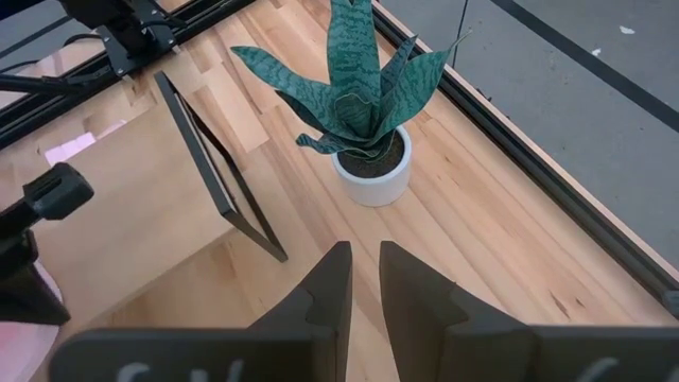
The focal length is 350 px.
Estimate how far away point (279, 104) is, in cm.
56.4
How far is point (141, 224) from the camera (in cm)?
34.3
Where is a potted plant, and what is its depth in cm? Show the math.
Pixel: (357, 109)
Opposite edges: (231, 49), (410, 118)
Size in the image = √((410 - 231)² + (118 - 49)²) = 192 px
Actual size ≈ 16.5 cm
Depth = focal length × actual size / size in the image = 350 × 16.5 / 192 = 30.1 cm
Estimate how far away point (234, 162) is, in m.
0.534
